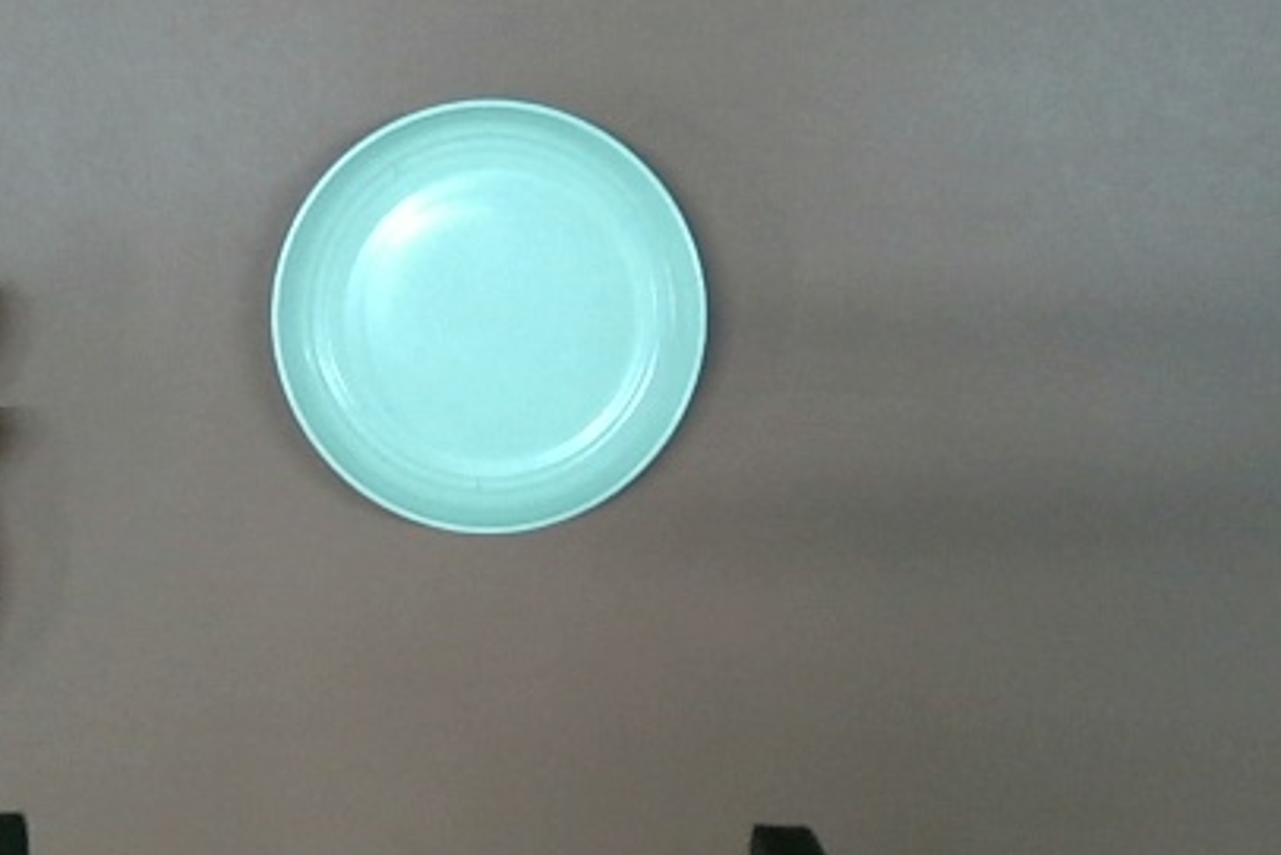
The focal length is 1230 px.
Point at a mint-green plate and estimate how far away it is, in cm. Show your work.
Pixel: (490, 276)
Edge pixels: (272, 317), (705, 317)
Span in the image = 705 - 272 = 433 px
Physical span ~ 19.9 cm
Distance from the camera = focal length * physical span / span in the image = 1230 * 19.9 / 433 = 56.5 cm
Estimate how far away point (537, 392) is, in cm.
58.4
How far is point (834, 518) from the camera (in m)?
0.601
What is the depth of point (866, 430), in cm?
59.3
